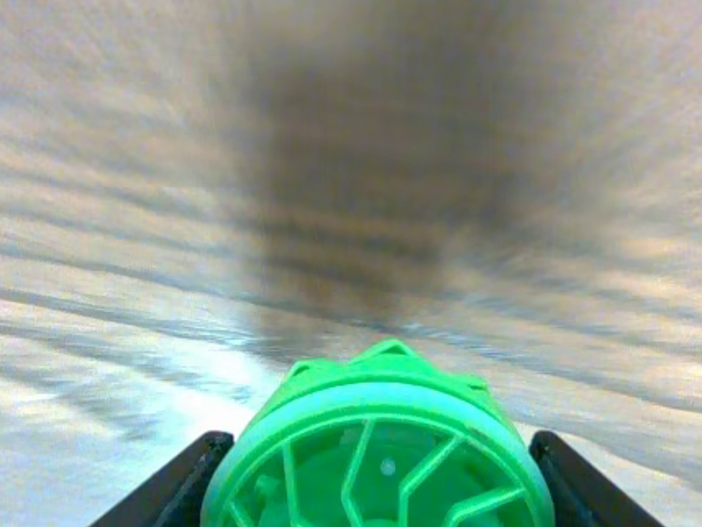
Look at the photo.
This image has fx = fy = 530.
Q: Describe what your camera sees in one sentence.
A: A round, bright green plastic object with raised ribs sits between two dark gripper fingers at the bottom of the view, above a blurry brown wood-grain surface.
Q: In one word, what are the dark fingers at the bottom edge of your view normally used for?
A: Gripping
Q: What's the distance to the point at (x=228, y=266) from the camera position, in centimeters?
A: 15.0cm
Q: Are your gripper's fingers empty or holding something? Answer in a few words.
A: Holding something
